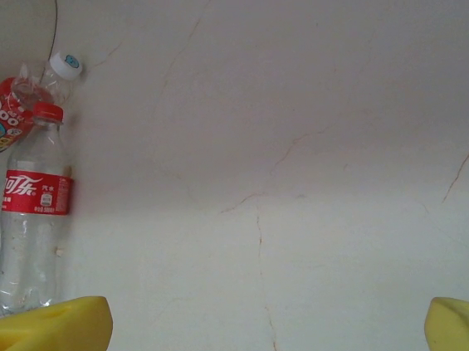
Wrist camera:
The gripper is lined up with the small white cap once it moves 24.1 centimetres left and 4.0 centimetres up.
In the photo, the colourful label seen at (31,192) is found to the left of the gripper.
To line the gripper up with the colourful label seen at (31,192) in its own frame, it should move 25.5 centimetres left and 8.0 centimetres down.
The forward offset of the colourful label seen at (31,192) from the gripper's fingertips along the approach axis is 24.3 centimetres.
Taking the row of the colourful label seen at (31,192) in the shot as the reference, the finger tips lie below it.
